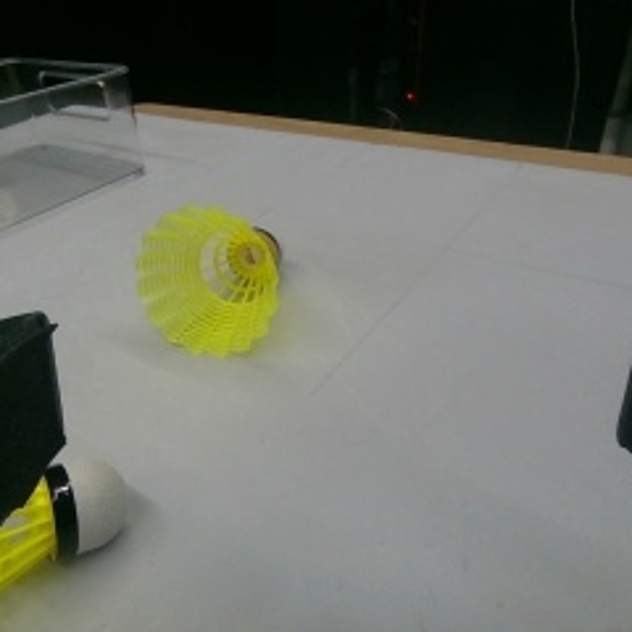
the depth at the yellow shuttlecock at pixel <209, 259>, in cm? I'd estimate 25.1 cm.
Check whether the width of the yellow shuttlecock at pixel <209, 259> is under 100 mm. Yes
